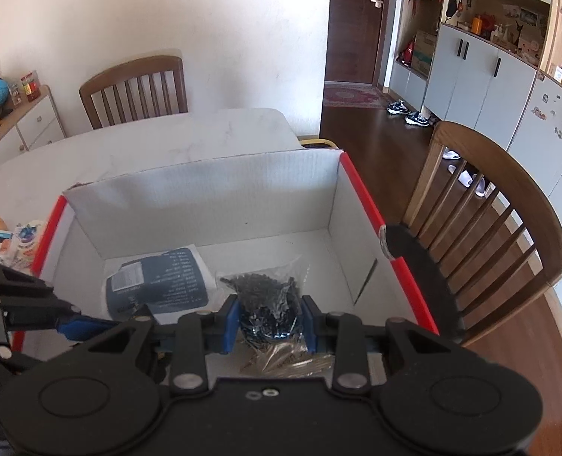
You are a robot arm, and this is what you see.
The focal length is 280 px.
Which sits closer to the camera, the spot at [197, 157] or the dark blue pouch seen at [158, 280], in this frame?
The dark blue pouch seen at [158, 280]
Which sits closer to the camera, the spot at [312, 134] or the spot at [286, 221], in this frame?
The spot at [286, 221]
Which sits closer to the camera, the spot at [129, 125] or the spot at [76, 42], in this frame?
The spot at [129, 125]
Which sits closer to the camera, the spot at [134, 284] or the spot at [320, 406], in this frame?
The spot at [320, 406]
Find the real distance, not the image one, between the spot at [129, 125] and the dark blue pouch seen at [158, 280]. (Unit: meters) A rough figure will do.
0.46 meters
